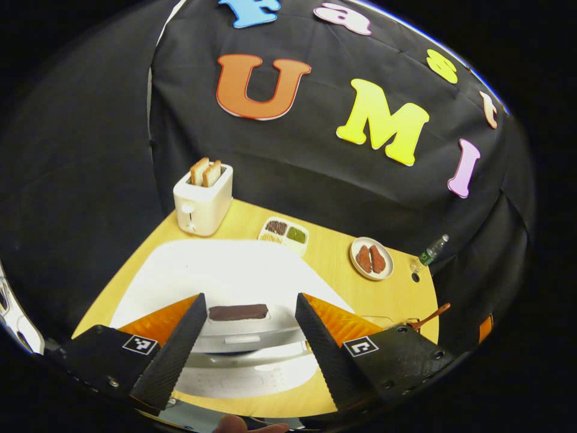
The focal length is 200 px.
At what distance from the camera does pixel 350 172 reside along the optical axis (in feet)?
2.16

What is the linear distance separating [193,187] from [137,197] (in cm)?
45.5

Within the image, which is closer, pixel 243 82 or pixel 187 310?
pixel 187 310

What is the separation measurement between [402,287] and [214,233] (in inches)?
26.06

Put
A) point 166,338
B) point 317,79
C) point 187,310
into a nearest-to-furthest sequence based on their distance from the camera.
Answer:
point 166,338 < point 187,310 < point 317,79

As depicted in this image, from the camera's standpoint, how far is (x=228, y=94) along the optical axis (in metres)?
0.50

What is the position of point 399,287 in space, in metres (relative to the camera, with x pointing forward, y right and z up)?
(0.534, 0.392, -0.268)

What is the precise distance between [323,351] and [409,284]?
0.67 meters

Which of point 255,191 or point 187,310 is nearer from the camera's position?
point 187,310

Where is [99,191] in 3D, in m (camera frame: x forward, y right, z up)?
(0.430, -0.670, 0.109)

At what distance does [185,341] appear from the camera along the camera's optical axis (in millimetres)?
79

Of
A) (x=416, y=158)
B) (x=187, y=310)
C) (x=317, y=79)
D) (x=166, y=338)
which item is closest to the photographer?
(x=166, y=338)

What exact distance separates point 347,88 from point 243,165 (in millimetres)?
494

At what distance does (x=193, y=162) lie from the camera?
657mm

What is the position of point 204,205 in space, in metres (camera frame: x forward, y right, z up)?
(0.430, -0.201, 0.031)

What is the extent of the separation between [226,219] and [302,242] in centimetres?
25.2

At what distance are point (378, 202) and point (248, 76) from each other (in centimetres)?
71.2

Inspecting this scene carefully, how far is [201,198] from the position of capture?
0.42 meters

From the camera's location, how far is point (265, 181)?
706 millimetres

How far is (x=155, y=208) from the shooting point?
768 millimetres

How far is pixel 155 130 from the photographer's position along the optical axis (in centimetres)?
55.0

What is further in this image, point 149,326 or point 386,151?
point 386,151

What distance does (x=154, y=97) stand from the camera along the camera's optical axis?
45.1 centimetres
